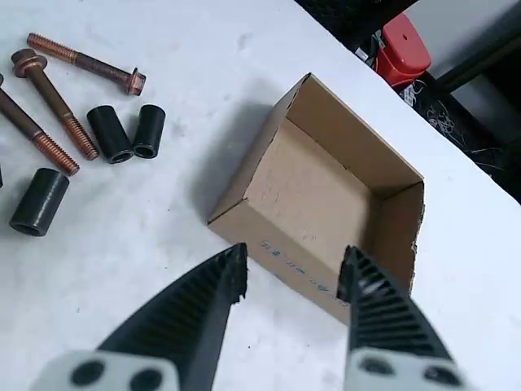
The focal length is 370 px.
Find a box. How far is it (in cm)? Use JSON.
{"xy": [317, 187], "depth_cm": 30.8}
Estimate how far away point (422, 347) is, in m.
0.085
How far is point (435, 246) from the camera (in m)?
0.379
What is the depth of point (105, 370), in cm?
7.3
